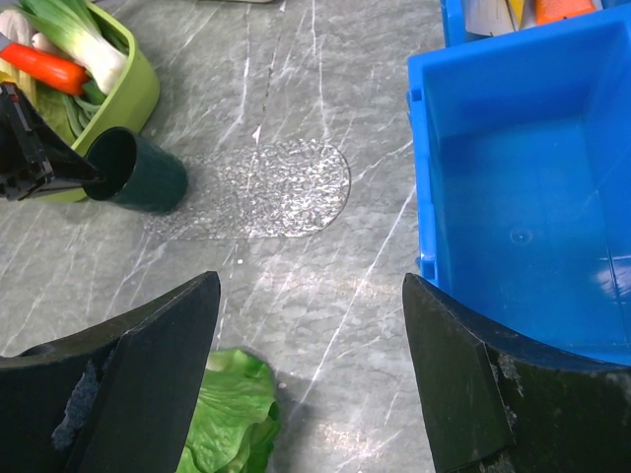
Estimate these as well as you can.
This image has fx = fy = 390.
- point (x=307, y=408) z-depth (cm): 37
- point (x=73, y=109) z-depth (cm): 58
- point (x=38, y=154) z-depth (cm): 37
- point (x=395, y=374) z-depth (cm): 35
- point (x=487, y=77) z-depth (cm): 31
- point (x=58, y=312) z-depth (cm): 53
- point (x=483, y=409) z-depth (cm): 7
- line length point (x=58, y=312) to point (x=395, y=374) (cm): 46
